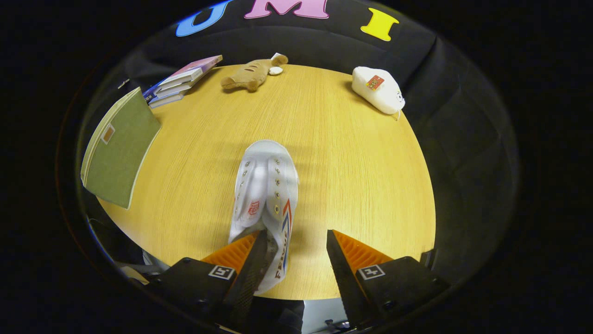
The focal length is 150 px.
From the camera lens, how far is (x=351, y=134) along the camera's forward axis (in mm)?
322

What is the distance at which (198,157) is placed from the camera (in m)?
0.25

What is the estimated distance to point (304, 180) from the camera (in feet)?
0.85

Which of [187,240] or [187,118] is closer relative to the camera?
[187,240]

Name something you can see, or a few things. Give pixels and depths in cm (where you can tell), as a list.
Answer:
- round wooden worktop [351, 185]: 26.5 cm
- white canvas shoe [265, 194]

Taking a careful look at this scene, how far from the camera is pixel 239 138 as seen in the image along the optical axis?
0.925 feet

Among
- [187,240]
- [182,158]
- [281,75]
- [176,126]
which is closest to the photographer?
[187,240]

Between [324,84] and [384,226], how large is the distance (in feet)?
1.61

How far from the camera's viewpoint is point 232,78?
1.007 feet

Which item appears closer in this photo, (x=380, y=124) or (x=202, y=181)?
(x=202, y=181)

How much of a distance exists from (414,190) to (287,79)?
0.52 meters

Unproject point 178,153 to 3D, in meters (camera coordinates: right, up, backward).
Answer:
(-0.271, 0.050, -0.252)

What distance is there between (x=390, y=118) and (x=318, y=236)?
16.74 inches

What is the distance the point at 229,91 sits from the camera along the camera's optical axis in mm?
358

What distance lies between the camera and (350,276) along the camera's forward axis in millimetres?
71

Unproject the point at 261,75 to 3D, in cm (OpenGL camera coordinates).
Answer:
(-11.4, 32.0, -34.2)

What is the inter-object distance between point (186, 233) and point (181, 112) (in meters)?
0.38

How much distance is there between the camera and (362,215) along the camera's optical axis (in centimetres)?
24.2
